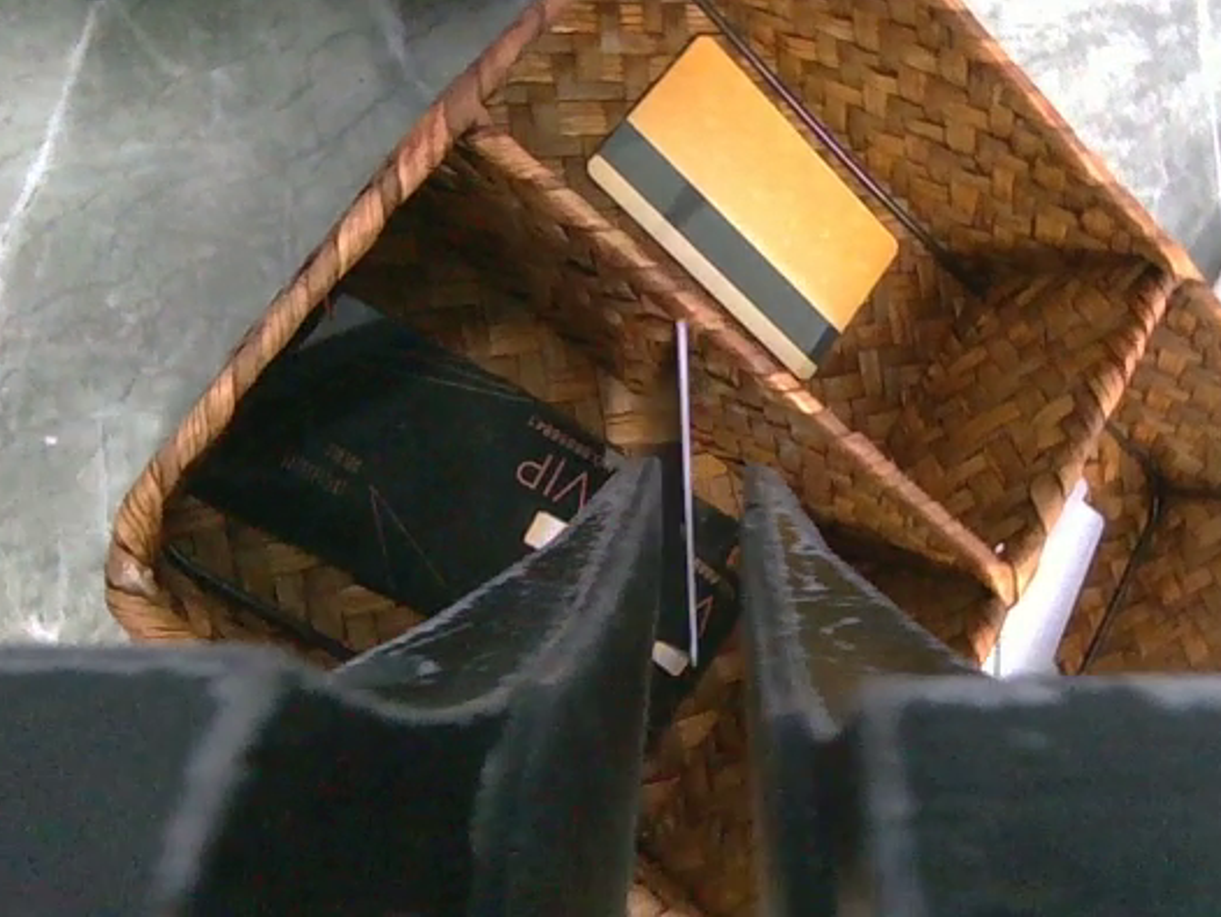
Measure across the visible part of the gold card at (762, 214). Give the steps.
True span ≈ 8.5 cm
Edge pixels: (643, 100), (859, 308)
Apparent span = sqrt((859 - 643)^2 + (308 - 100)^2) = 300 px
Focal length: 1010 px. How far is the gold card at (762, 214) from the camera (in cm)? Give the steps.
Distance from the camera = focal length * true span / apparent span = 1010 * 8.5 / 300 = 28.6 cm
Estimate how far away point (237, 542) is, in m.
0.215
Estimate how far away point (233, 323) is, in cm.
21.9
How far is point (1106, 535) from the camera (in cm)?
33.9
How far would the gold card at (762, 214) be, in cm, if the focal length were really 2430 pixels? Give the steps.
Distance from the camera = focal length * true span / apparent span = 2430 * 8.5 / 300 = 68.8 cm
